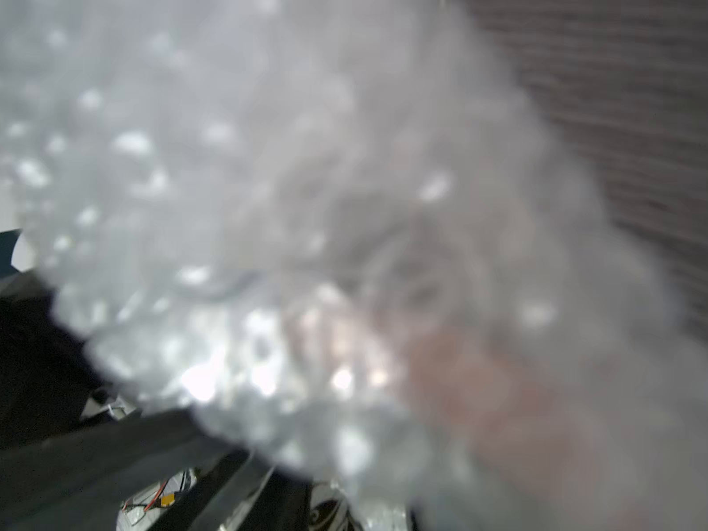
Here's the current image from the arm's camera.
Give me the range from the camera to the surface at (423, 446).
From the viewpoint of this photo, the surface at (423, 446) is 65 mm away.
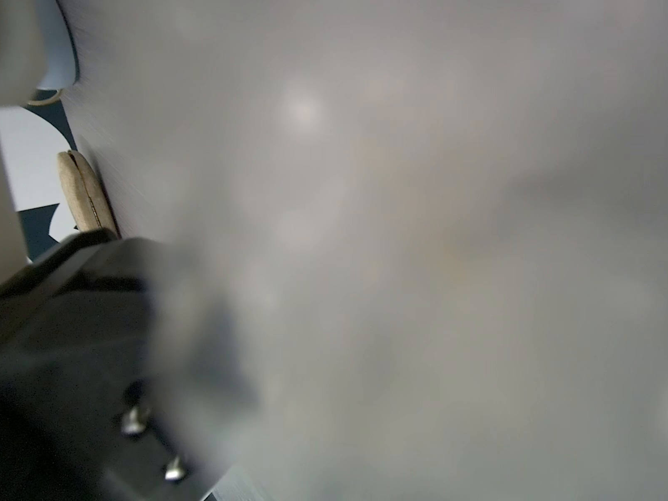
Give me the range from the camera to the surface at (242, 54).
From the viewpoint of this photo, the surface at (242, 54) is 128 mm away.
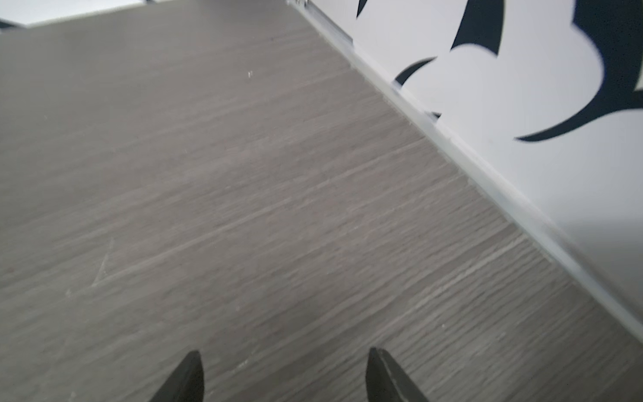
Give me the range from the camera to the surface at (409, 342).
From the viewpoint of this photo, the surface at (409, 342) is 151 mm away.
